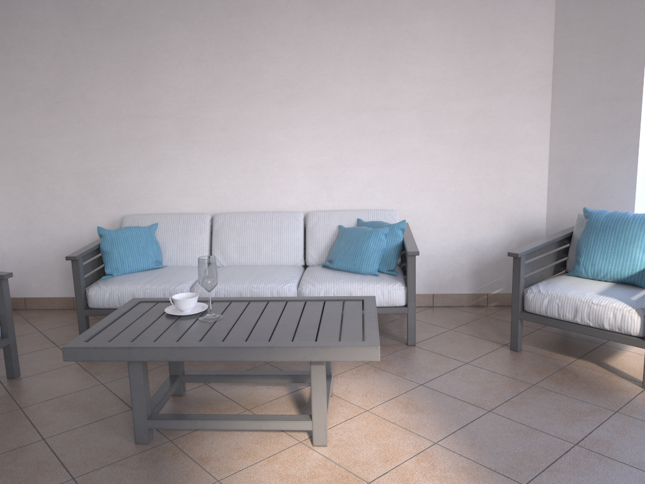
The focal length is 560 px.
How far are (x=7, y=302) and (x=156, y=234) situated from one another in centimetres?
114

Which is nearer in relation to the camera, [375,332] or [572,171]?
[375,332]

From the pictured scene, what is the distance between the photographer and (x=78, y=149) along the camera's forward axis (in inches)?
164

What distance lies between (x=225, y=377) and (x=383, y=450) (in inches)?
36.0

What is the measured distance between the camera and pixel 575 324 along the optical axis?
9.85 ft

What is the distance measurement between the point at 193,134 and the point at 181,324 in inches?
79.0

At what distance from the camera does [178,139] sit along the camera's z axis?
4.11 m

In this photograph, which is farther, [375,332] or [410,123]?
[410,123]

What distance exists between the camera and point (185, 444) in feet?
7.78

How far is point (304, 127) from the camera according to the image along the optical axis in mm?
4031

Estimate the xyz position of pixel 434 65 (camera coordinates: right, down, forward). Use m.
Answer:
(0.78, -1.23, 3.90)

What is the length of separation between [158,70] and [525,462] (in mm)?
3426

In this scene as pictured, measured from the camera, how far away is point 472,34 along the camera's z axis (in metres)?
3.84

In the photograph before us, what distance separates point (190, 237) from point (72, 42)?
1658mm

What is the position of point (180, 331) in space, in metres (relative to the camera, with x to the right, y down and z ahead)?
(-0.61, 0.38, 2.38)

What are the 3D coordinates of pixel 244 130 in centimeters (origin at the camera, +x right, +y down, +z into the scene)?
(-57, -81, 406)

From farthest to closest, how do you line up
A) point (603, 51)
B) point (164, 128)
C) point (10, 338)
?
point (164, 128) > point (603, 51) > point (10, 338)

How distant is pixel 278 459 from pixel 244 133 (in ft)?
8.22

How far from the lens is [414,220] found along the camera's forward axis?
4098mm

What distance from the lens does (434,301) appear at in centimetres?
420

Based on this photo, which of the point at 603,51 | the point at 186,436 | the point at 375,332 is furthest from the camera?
the point at 603,51

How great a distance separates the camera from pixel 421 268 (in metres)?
4.16

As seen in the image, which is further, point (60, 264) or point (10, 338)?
point (60, 264)
